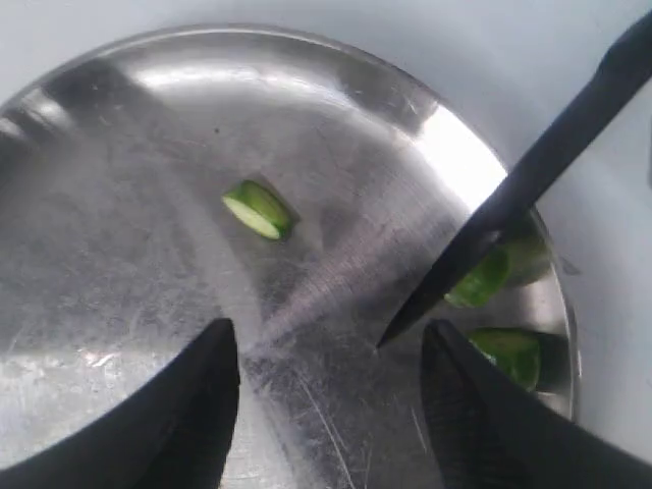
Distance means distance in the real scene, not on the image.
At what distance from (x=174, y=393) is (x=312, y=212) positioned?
12.4 centimetres

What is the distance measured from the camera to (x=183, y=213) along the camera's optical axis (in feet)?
0.658

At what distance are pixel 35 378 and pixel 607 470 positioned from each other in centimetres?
19.3

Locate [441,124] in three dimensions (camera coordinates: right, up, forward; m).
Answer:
(0.047, 0.039, 0.202)

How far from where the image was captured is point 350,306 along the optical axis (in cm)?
19.7

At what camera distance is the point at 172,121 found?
0.676ft

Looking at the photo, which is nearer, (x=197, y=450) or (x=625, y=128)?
(x=197, y=450)

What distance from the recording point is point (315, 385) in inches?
7.54

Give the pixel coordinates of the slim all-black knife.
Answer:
(530, 172)

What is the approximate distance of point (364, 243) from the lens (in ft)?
0.659

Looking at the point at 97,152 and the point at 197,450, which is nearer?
the point at 197,450

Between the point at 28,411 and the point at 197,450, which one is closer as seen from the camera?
the point at 197,450

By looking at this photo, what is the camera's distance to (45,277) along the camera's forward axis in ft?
0.641

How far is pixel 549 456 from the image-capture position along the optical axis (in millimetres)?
66

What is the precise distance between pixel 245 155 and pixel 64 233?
0.077 meters

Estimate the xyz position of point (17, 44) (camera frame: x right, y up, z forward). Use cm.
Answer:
(-12.7, 7.4, 21.0)

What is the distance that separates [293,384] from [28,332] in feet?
0.337

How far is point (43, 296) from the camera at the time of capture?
19.4 cm
